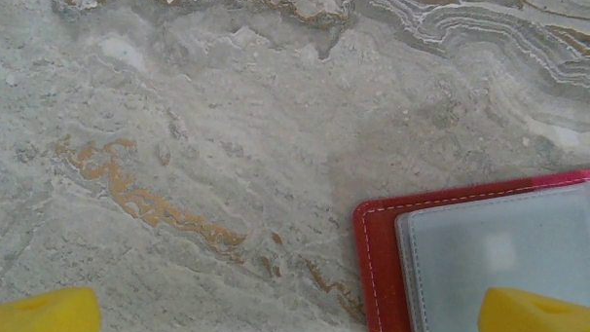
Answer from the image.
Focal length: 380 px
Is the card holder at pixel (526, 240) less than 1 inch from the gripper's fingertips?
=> No
